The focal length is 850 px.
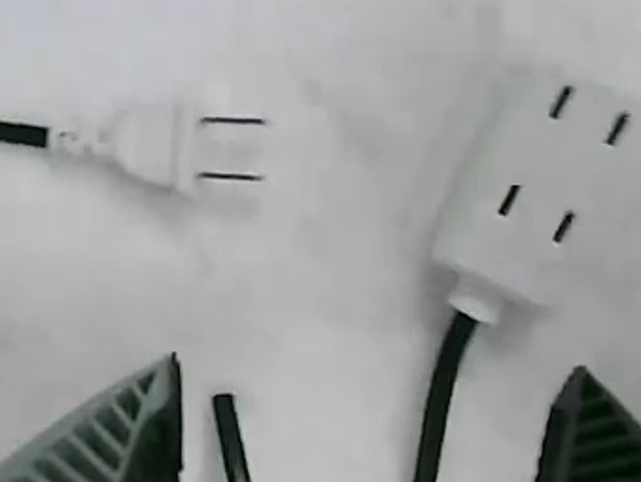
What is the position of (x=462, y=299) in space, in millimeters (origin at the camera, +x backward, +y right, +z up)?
(-201, 32, -13)

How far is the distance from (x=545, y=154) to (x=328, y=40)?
0.056 metres

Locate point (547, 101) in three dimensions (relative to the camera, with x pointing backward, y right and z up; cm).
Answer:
(-19.8, 5.1, 3.1)

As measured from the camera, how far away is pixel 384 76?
0.201 metres

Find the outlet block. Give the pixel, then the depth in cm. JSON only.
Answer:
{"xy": [537, 199], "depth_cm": 20.0}

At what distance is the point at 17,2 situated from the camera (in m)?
0.207

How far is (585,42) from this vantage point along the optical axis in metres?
0.197

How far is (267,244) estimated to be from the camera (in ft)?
0.673

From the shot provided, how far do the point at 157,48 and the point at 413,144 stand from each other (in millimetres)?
66

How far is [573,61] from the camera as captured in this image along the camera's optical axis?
19.8 centimetres

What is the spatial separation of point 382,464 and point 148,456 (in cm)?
10.9

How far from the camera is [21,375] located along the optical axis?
0.212 meters

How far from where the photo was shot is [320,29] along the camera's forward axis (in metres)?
0.201

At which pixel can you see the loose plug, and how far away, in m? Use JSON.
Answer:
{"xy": [165, 142], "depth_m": 0.194}

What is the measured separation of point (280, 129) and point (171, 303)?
0.050m

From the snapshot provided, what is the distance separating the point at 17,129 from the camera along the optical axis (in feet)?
0.668
